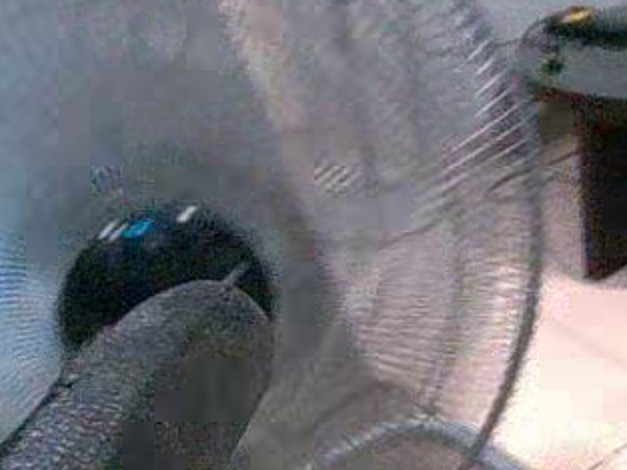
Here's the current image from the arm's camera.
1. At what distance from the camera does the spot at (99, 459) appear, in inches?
The camera is 2.7 inches from the spot at (99, 459).
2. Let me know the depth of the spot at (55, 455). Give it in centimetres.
The depth is 6.7 centimetres.
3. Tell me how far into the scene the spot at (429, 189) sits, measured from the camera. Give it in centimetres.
Roughly 40.0 centimetres.
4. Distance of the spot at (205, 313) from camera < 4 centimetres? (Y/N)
N
